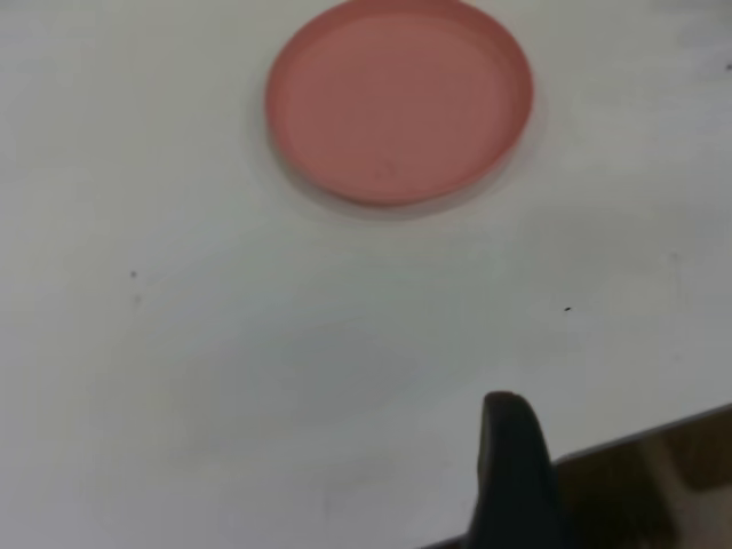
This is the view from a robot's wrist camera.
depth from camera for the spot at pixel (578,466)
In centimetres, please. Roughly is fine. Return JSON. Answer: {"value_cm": 42}
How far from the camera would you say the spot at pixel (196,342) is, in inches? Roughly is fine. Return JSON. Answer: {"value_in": 18}
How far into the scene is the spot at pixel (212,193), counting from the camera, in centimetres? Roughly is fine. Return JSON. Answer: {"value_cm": 51}
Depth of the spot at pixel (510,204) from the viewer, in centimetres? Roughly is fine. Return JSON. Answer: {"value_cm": 49}
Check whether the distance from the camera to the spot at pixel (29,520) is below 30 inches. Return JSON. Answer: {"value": true}
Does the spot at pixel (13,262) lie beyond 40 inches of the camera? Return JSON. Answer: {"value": false}
